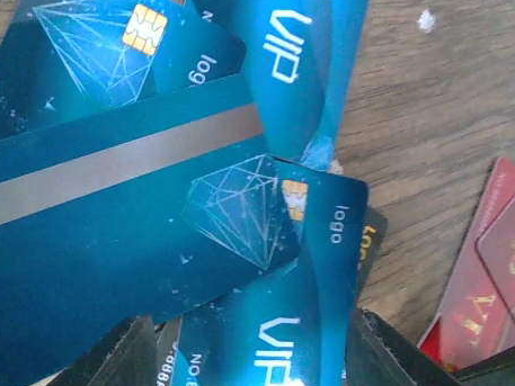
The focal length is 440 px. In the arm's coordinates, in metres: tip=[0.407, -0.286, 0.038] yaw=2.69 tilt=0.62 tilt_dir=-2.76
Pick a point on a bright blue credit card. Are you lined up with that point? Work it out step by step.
Bright blue credit card: at (260, 356)
Where the gripper would land if lowered straight down: (213, 311)
Gap right in the picture ≈ 0.014 m
Gap up in the picture ≈ -0.014 m
Picture right, in the arm's axes = (cos(yaw), sin(yaw)) = (cos(2.69), sin(2.69)) = (-0.900, 0.436)
Picture up, in the arm's axes = (-sin(yaw), cos(yaw)) = (-0.436, -0.900)
Move = gap right × picture right + gap up × picture up = 0.014 × (-0.900, 0.436) + (-0.014) × (-0.436, -0.900) = (-0.006, 0.019) m
Goal = tip + move = (0.407, -0.286) + (-0.006, 0.019) = (0.401, -0.267) m
Length of the move = √((-0.006)² + 0.019²) = 0.01992 m
Lined up (within 0.02 m)? 0.01992 < 0.02, so yes
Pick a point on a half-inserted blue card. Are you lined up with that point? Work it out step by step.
Half-inserted blue card: at (50, 234)
Where the gripper would land if lowered straight down: (213, 311)
Gap right in the picture ≈ -0.040 m
Gap up in the picture ≈ 0.023 m
Picture right, in the arm's axes = (cos(yaw), sin(yaw)) = (cos(2.69), sin(2.69)) = (-0.900, 0.436)
Picture up, in the arm's axes = (-sin(yaw), cos(yaw)) = (-0.436, -0.900)
Move = gap right × picture right + gap up × picture up = -0.040 × (-0.900, 0.436) + 0.023 × (-0.436, -0.900) = (0.026, -0.038) m
Goal = tip + move = (0.407, -0.286) + (0.026, -0.038) = (0.433, -0.324) m
Length of the move = √(0.026² + (-0.038)²) = 0.046 m
Lined up (within 0.02 m)? 0.046 ≥ 0.02, so no
